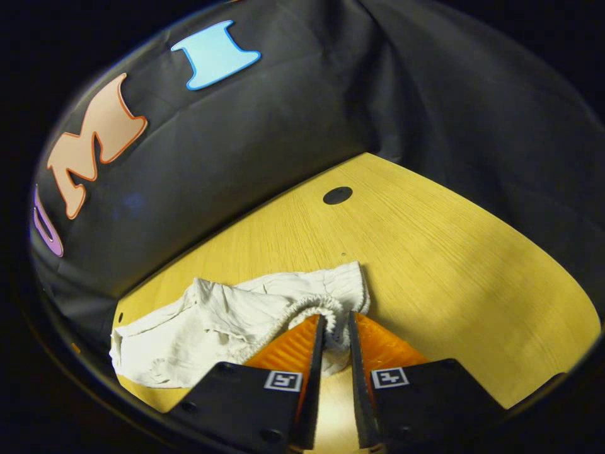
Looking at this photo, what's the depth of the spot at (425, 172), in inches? ~19.3 inches
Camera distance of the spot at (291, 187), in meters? ~0.469 meters
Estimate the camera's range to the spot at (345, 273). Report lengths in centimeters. ~19.4 centimeters
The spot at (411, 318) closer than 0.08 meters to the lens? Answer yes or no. No
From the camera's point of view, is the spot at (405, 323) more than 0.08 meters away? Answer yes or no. Yes
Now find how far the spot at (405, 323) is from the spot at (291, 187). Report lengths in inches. ~15.8 inches
